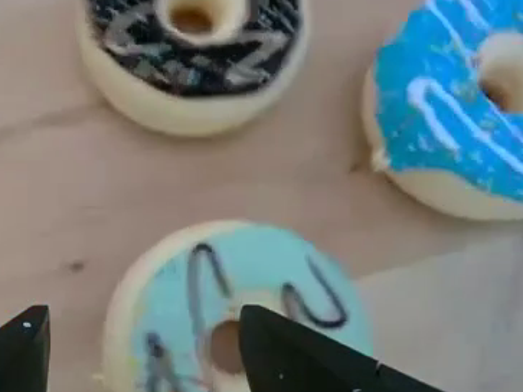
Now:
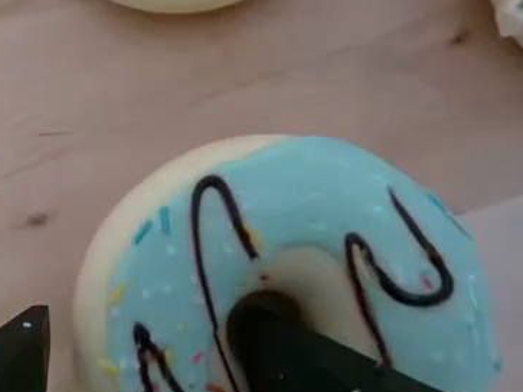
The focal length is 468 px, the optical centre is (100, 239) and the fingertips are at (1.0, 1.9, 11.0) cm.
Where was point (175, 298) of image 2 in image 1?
[177, 317]
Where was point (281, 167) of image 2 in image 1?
[246, 241]
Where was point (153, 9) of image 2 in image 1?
[163, 131]
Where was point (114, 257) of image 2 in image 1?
[138, 288]
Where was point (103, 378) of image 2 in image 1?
[123, 368]
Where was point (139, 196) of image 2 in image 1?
[157, 251]
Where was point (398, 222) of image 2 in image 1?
[314, 278]
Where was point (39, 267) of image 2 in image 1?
[75, 300]
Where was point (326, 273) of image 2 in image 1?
[272, 307]
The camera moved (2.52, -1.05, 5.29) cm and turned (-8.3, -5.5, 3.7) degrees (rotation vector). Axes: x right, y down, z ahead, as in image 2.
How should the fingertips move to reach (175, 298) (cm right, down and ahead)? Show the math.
Match in image 1: (177, 317)
Lens distortion: small
Without the rotation = (177, 317) rotated by (8.3, 5.5, -3.7) degrees = (226, 243)
Shift in y = 243 - 298 = -55 px
Pixels from centre = 243 - 239 = 4 px
Depth = (focal length × move down - pixels from centre × move ahead) / shift = (468 × (-1.05) - 4 × 5.29) / (-55) = (-491.4 - 21.16) / (-55) = -512.56 / (-55) = 9.3 cm
Right of the camera = (x - centre x) × depth / focal length = (175 - 100) × 9.3 / 468 = 1.5 cm
Down from the camera = (y - centre y) × depth / focal length = (298 - 239) × 9.3 / 468 = 1.2 cm
From the fingertips = (right, down, depth) - fingertips = (1.5, 1.2, 9.3) - (1.0, 1.9, 11.0) = (0.5, -0.7, -1.7) cm
Would the fingertips close on that exact spot? maybe
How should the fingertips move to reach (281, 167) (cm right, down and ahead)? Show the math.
Match in image 1: (246, 241)
Lens distortion: small
Without the rotation = (246, 241) rotated by (8.3, 5.5, -3.7) degrees = (297, 160)
Shift in x = 297 - 281 = 16 px
Pixels from centre = 297 - 100 = 197 px
Depth = (focal length × move right - pixels from centre × move ahead) / shift = (468 × 2.52 - 197 × 5.29) / 16 = (1179.36 - 1042.13) / 16 = 137.23 / 16 = 8.6 cm
Right of the camera = (x - centre x) × depth / focal length = (281 - 100) × 8.6 / 468 = 3.3 cm
Down from the camera = (y - centre y) × depth / focal length = (167 - 239) × 8.6 / 468 = -1.3 cm
From the fingertips = (right, down, depth) - fingertips = (3.3, -1.3, 8.6) - (1.0, 1.9, 11.0) = (2.3, -3.2, -2.4) cm
Would the fingertips close on that exact spot? no
